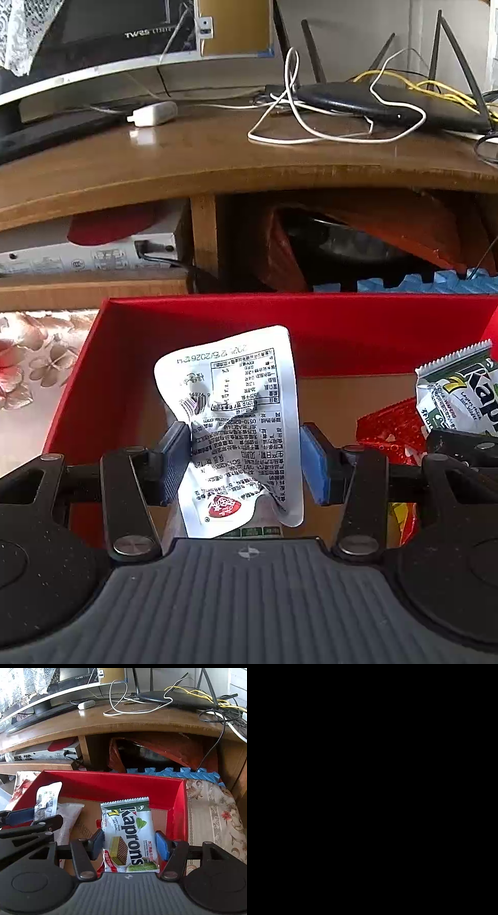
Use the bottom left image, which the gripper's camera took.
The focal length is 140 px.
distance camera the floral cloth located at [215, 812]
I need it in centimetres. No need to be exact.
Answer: 23 cm
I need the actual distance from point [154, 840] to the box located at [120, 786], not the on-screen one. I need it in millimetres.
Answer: 133 mm
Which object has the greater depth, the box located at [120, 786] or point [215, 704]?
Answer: Point [215, 704]
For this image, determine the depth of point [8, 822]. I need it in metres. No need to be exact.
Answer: 0.13 m
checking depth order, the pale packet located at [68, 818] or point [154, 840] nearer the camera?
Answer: Point [154, 840]
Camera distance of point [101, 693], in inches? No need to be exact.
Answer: 22 in
